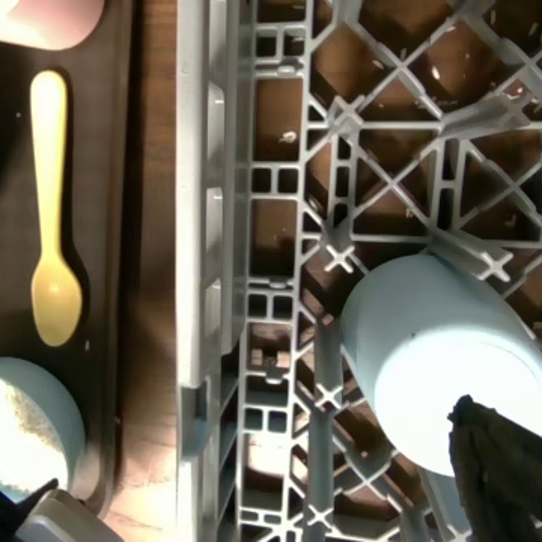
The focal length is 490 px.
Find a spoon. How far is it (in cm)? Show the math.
Location: (57, 295)
Edges: (57, 74), (57, 345)
Span in pixels = 345 − 74 = 271 px
Physical span ≈ 16.0 cm
Depth = focal length × physical span / span in pixels = 490 × 16.0 / 271 = 28.9 cm
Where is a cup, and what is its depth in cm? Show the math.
Location: (440, 345)
Edges: (369, 402), (519, 321)
Span in pixels = √((519 − 369)² + (402 − 321)²) = 170 px
Physical span ≈ 5.9 cm
Depth = focal length × physical span / span in pixels = 490 × 5.9 / 170 = 17.0 cm
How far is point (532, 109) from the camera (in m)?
0.23
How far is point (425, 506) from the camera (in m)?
0.27
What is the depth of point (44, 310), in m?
0.30
